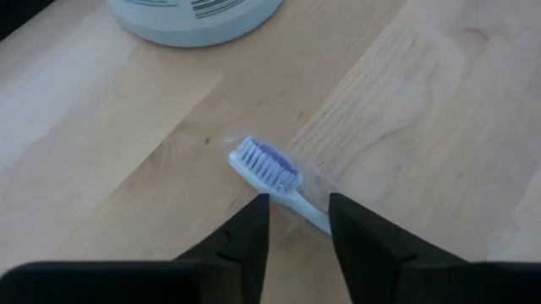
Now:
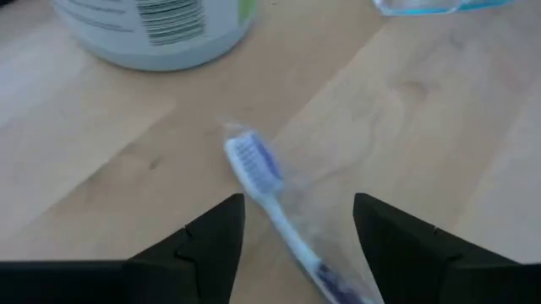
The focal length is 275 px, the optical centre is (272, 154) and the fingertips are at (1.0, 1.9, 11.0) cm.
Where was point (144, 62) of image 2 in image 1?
[188, 37]
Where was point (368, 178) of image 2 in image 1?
[425, 141]
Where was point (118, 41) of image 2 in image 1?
[164, 18]
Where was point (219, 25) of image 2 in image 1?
out of view
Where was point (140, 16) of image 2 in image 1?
out of view
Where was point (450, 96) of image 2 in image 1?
[517, 40]
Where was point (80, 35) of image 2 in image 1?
[126, 17]
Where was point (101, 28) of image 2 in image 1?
[146, 6]
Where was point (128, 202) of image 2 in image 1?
[187, 177]
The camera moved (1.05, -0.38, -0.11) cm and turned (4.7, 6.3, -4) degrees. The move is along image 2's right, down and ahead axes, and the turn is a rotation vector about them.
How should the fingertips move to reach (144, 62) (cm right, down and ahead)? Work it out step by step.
In image 1: (188, 37)
Lens distortion: small
With the camera's turn undone = (188, 37) rotated by (-4.7, -6.3, 4) degrees = (165, 52)
Shift in x = 165 - 144 = 21 px
Pixels from centre = 165 - 272 = -107 px
Depth = (focal length · move right - pixels from centre · move ahead) / shift = (275 · 1.05 - (-107) · (-0.11)) / 21 = (288.75 - 11.77) / 21 = 276.98 / 21 = 13.2 cm
Right of the camera = (x - centre x) · depth / focal length = (144 - 272) · 13.2 / 275 = -6.1 cm
Down from the camera = (y - centre y) · depth / focal length = (62 - 154) · 13.2 / 275 = -4.4 cm
Offset = (right, down, depth) - fingertips = (-6.1, -4.4, 13.2) - (1.0, 1.9, 11.0) = (-7.1, -6.3, 2.2) cm
Between the fingers? no
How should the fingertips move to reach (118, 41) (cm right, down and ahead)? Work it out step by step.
In image 1: (164, 18)
Lens distortion: small
With the camera's turn undone = (164, 18) rotated by (-4.7, -6.3, 4) degrees = (142, 31)
Shift in x = 142 - 118 = 24 px
Pixels from centre = 142 - 272 = -130 px
Depth = (focal length · move right - pixels from centre · move ahead) / shift = (275 · 1.05 - (-130) · (-0.11)) / 24 = (288.75 - 14.3) / 24 = 274.45 / 24 = 11.4 cm
Right of the camera = (x - centre x) · depth / focal length = (118 - 272) · 11.4 / 275 = -6.4 cm
Down from the camera = (y - centre y) · depth / focal length = (41 - 154) · 11.4 / 275 = -4.7 cm
Offset = (right, down, depth) - fingertips = (-6.4, -4.7, 11.4) - (1.0, 1.9, 11.0) = (-7.4, -6.6, 0.4) cm
Between the fingers? no
